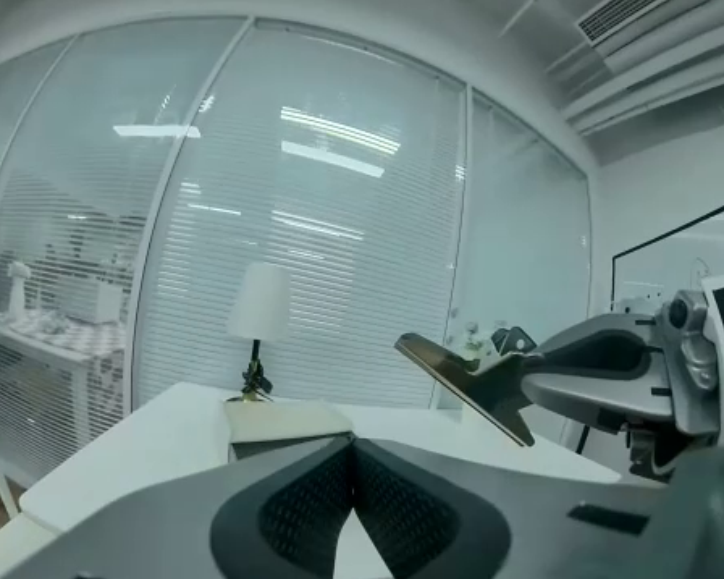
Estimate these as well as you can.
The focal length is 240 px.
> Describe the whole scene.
A gripper's dark padded fingers are in the foreground, with a white table beyond them holding a lamp with a white shade. On the right, another robotic gripper holds a flat brownish object. Behind the table are glass partitions with blinds that reflect the ceiling lights, and another table is visible through the glass on the left.
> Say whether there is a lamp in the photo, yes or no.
Yes, there is.
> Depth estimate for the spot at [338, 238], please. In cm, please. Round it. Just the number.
82
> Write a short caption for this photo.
Robot grippers at work in an office
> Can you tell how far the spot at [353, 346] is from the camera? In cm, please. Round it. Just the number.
80
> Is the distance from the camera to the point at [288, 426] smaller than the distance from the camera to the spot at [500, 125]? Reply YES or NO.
YES
